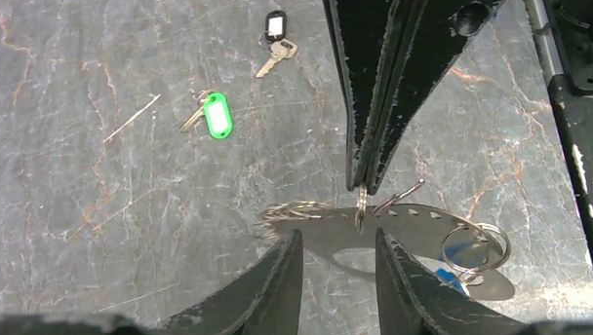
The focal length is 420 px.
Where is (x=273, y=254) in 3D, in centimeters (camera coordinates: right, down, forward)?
(-0.6, 2.5, 12.1)

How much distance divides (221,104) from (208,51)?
0.266 ft

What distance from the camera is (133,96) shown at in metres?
0.436

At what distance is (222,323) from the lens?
0.075 meters

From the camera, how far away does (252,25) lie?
462 millimetres

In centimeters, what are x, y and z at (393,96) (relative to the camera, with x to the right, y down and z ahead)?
(2.8, -2.0, 11.9)

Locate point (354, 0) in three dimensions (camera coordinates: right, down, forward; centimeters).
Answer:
(1.4, -3.9, 9.9)

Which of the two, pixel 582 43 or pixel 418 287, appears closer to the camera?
pixel 418 287

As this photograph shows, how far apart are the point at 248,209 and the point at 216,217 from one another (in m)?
0.027

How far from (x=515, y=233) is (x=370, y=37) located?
0.262 m

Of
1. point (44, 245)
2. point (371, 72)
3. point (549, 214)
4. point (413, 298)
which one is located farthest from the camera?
point (44, 245)

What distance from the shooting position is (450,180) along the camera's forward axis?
336 mm

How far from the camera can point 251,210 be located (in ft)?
1.154

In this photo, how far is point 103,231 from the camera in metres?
0.365

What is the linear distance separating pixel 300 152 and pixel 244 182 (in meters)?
0.055

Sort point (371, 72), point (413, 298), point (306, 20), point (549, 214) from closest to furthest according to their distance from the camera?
point (413, 298) → point (371, 72) → point (549, 214) → point (306, 20)

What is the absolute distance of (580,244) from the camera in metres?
0.293

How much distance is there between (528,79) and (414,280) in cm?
35.4

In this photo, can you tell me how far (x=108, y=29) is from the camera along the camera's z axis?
492mm

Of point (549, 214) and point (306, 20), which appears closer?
point (549, 214)

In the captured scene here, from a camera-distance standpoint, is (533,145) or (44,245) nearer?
(533,145)

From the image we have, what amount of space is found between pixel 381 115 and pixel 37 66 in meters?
0.468

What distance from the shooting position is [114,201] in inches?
14.89
